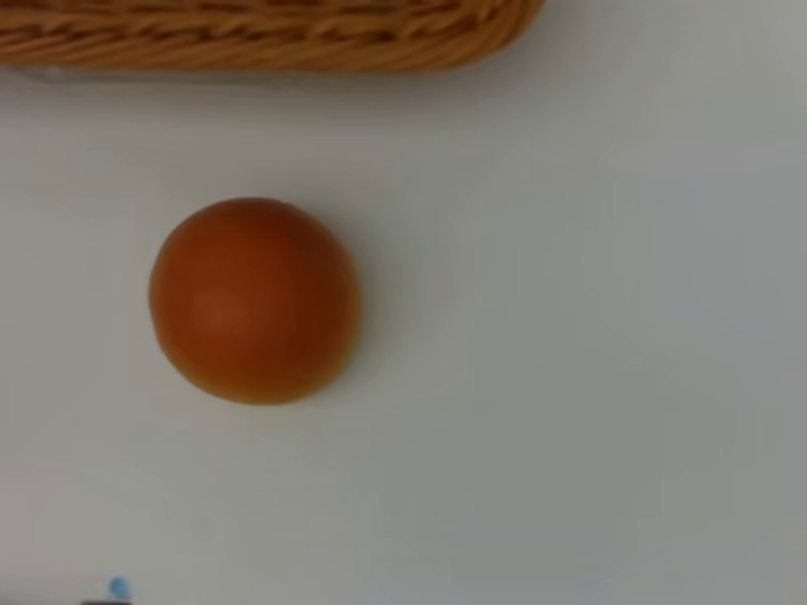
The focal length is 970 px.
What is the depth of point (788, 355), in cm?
34.4
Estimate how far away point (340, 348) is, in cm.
31.6
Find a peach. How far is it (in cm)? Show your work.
Pixel: (254, 300)
Edge pixels: (149, 300), (361, 300)
Size in the image = 361 - 149 = 212 px
Real size ≈ 6.6 cm
Depth = focal length · real size / size in the image = 970 · 6.6 / 212 = 30.2 cm
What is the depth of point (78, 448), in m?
0.339
